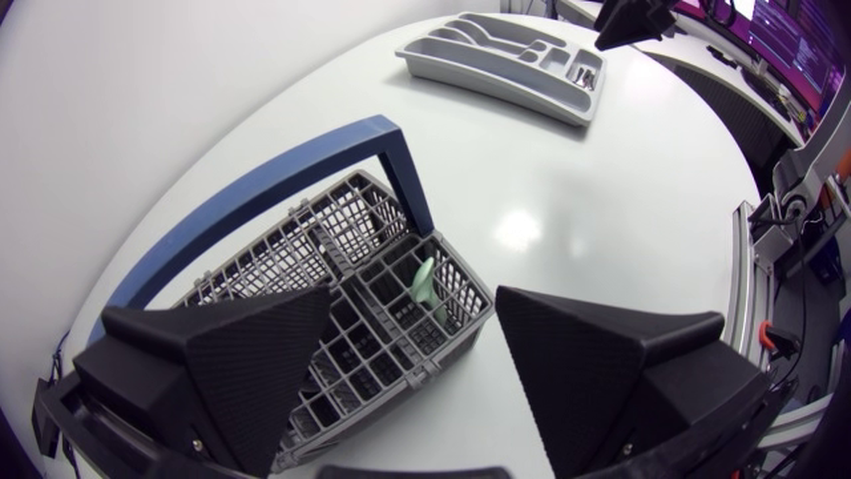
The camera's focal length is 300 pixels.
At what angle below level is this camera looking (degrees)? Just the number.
59
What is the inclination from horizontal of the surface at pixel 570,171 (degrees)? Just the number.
0
